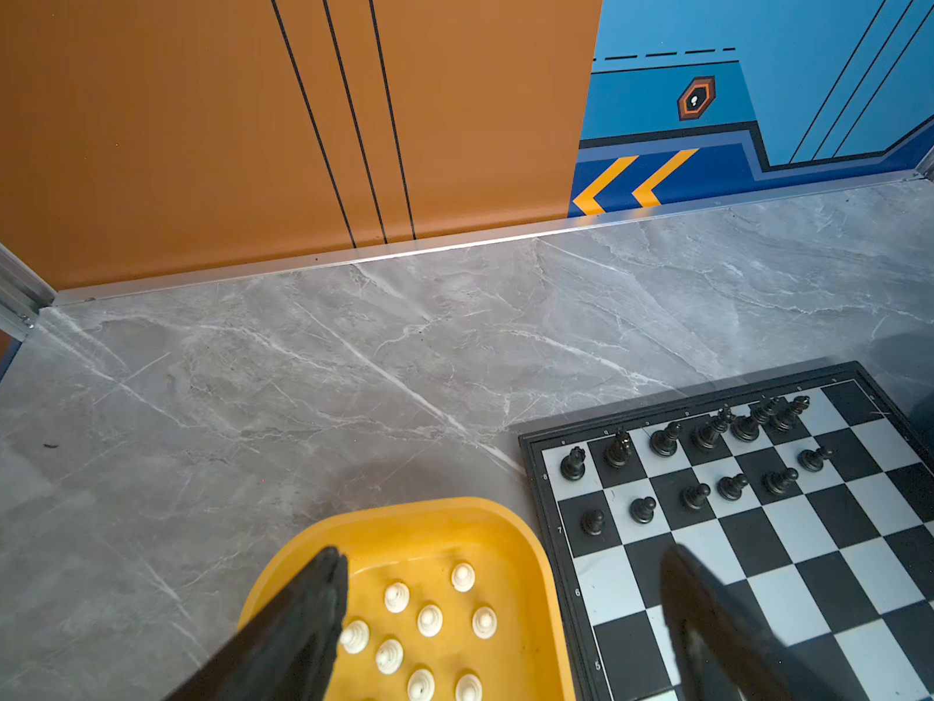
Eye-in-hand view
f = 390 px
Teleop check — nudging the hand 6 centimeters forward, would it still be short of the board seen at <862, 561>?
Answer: yes
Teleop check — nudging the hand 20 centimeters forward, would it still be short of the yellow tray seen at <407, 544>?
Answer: no
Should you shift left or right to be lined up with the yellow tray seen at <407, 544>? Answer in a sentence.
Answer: Aligning the TCP with the yellow tray seen at <407, 544> requires a shift to the left.
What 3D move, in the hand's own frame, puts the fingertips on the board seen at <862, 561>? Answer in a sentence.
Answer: Using the gripper's own axes, the move from the fingertips to the board seen at <862, 561> is 24.1 centimeters to the right, 15.0 centimeters down and 10.9 centimeters forward.
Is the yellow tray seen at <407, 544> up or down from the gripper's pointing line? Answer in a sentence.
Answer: For pointing at the yellow tray seen at <407, 544>, the required vertical shift in the tool frame is down.
